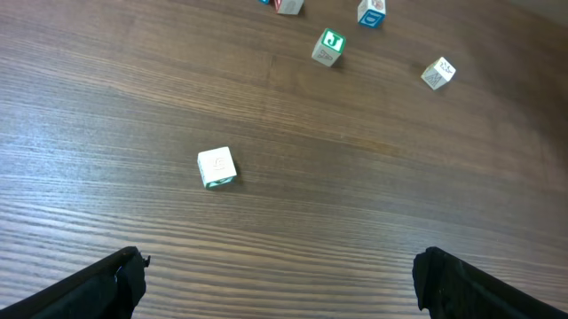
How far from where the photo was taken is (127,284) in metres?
0.086

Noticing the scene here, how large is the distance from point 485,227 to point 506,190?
3.13 inches

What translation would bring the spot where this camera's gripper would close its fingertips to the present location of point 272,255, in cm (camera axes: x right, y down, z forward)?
(-1.2, 6.5, 20.1)

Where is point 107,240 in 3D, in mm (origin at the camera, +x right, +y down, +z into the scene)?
(-159, 72, 255)

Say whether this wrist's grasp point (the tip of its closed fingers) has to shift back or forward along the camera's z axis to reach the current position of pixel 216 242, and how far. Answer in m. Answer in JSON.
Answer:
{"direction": "forward", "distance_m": 0.188}

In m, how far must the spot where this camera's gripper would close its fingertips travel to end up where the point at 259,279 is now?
0.210

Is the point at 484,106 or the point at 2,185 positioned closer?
the point at 2,185

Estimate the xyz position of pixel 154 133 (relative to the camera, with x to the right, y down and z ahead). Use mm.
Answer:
(-133, -28, 294)

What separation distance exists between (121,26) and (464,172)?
0.482 m

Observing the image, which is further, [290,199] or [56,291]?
[290,199]

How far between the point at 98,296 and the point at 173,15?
348mm

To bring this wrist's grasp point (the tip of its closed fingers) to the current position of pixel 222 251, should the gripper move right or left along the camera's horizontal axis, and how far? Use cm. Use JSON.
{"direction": "left", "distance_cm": 6.1}

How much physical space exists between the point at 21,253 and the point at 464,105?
0.574 metres

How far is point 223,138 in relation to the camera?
1.033ft

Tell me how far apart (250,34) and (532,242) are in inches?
19.50

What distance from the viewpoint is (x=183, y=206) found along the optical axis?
0.283 meters

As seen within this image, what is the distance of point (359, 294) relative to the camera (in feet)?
1.027

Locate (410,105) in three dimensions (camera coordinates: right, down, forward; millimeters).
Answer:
(183, -81, 419)

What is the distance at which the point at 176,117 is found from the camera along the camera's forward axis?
1.002 ft

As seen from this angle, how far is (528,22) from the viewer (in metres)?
0.593

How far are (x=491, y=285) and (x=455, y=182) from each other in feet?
1.270

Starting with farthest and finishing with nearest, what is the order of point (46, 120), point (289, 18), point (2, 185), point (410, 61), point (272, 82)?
1. point (410, 61)
2. point (289, 18)
3. point (272, 82)
4. point (46, 120)
5. point (2, 185)

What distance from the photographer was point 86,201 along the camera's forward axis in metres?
0.258

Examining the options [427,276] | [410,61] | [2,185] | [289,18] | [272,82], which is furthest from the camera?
[410,61]

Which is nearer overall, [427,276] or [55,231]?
[427,276]

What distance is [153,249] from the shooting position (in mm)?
264

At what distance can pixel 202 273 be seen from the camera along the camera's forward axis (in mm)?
272
